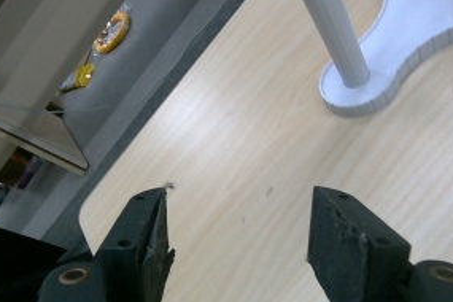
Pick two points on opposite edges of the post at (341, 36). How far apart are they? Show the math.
Real span ≈ 1.9 cm
Edges: (326, 44), (353, 31)
Span in pixels = √((353 − 326)² + (44 − 31)²) = 30 px
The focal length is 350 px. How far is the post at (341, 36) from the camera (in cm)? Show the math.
Depth = focal length × real span / span in pixels = 350 × 1.9 / 30 = 22.2 cm
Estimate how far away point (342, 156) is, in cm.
27.4
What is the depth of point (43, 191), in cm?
208.5
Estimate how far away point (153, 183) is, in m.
0.398
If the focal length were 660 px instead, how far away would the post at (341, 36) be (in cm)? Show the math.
Depth = focal length × real span / span in pixels = 660 × 1.9 / 30 = 41.8 cm
